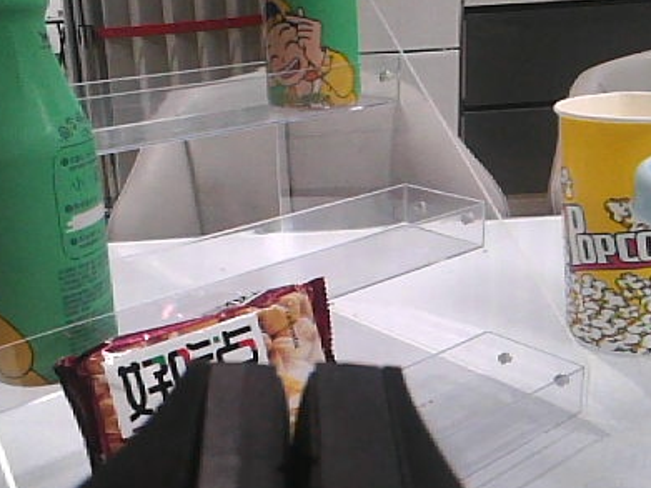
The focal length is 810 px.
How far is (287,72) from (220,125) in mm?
75

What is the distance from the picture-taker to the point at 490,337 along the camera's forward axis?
0.65 metres

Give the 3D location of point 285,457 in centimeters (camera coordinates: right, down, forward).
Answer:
(-0.5, 2.5, 9.5)

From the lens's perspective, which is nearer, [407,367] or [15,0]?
[15,0]

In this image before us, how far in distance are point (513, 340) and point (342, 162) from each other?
1.740 ft

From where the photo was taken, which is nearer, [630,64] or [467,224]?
[467,224]

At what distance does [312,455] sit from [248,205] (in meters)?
1.01

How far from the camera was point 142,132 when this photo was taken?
1.490 feet

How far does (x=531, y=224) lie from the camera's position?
0.93 m

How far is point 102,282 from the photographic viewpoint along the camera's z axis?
0.39 m

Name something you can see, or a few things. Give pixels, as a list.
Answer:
- clear acrylic shelf (263, 232)

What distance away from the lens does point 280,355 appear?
39.9 centimetres

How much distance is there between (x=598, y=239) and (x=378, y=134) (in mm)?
546

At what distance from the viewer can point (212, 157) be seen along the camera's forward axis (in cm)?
107.7

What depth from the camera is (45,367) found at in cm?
37.3

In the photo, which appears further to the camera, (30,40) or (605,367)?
(605,367)

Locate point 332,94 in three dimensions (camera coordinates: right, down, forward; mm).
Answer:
(4, -100, 546)

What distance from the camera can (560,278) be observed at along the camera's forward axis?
2.503 ft
